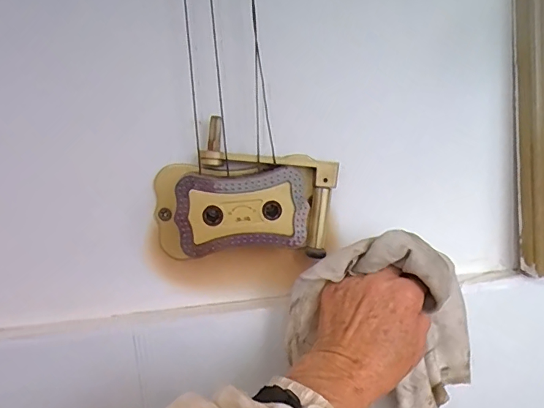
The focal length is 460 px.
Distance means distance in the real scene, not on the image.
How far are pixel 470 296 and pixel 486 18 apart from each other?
0.236 meters

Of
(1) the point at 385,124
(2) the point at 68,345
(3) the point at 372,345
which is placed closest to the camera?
(3) the point at 372,345

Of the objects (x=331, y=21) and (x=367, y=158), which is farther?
(x=367, y=158)

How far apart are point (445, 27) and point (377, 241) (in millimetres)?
203

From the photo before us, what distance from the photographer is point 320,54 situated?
37.6cm

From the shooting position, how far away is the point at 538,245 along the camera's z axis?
0.384m

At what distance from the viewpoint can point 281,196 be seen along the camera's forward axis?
1.137ft

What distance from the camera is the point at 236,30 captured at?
344 millimetres

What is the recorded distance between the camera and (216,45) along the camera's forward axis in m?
0.337

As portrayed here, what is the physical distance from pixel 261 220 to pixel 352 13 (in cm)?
18.8

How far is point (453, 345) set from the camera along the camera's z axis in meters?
0.371

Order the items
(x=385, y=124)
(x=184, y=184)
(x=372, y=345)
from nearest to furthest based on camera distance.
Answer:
(x=372, y=345) < (x=184, y=184) < (x=385, y=124)

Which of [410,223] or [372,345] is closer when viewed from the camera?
[372,345]

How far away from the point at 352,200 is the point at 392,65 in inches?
4.87

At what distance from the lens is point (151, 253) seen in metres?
0.375

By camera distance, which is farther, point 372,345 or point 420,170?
point 420,170

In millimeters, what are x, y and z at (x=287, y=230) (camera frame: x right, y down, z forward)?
(12, 20, 351)

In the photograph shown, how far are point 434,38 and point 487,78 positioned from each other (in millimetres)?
57

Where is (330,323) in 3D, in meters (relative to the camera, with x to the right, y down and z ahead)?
(0.041, 0.083, 0.322)

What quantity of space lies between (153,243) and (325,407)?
0.185 m

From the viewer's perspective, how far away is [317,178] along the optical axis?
0.365m

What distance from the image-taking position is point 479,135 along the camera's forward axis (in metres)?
0.409

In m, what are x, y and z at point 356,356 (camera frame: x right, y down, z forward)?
(0.054, 0.098, 0.297)
